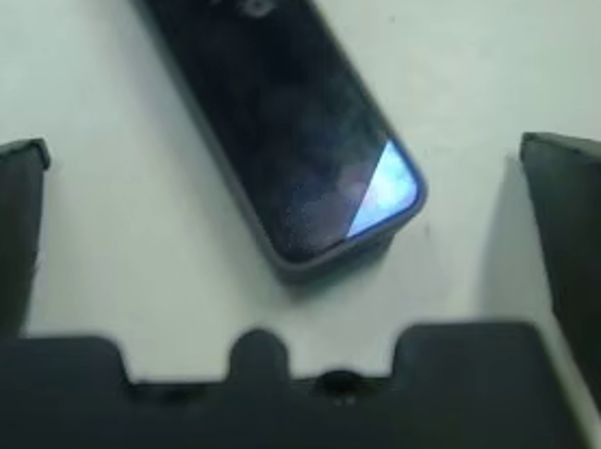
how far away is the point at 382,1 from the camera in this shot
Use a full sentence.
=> The camera is separated from the point at 382,1 by 121 millimetres.
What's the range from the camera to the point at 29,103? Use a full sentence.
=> In camera coordinates, the point at 29,103 has a depth of 113 millimetres.
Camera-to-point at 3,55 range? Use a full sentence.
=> The range from the camera to the point at 3,55 is 114 millimetres.
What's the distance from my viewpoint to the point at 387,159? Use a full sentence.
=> Measured from the camera, the point at 387,159 is 97 millimetres away.
